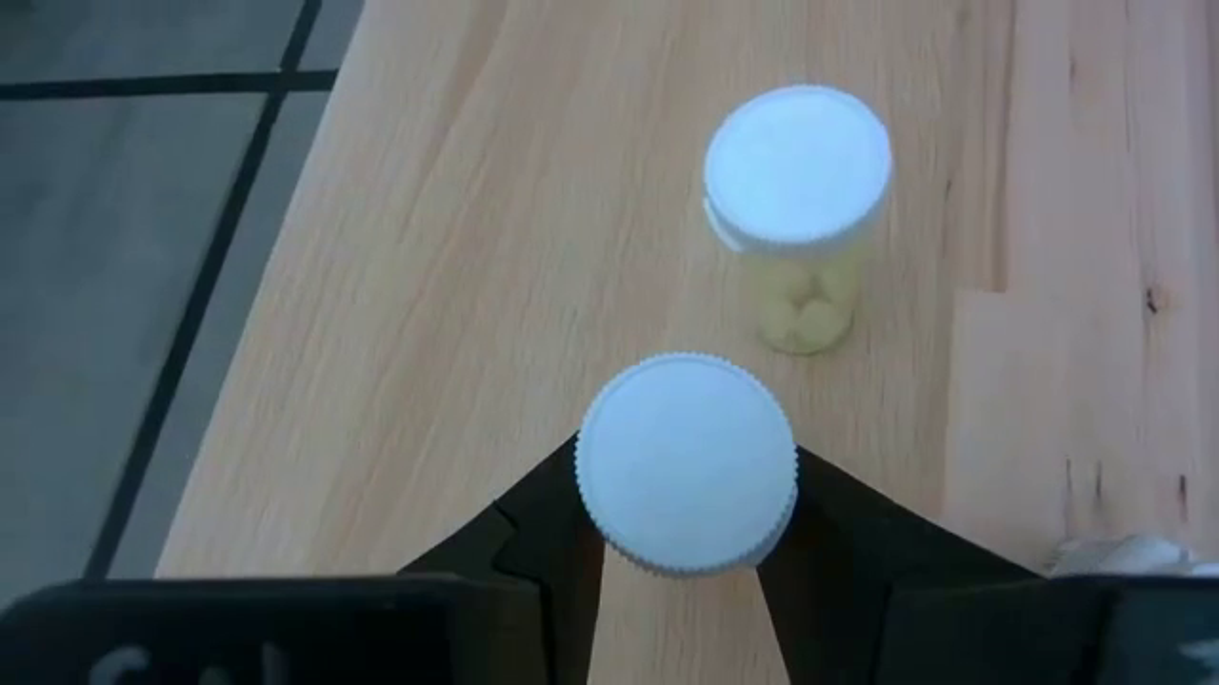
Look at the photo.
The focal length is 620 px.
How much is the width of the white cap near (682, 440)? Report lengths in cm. 2.5 centimetres.
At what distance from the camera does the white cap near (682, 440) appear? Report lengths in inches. 2.8 inches.
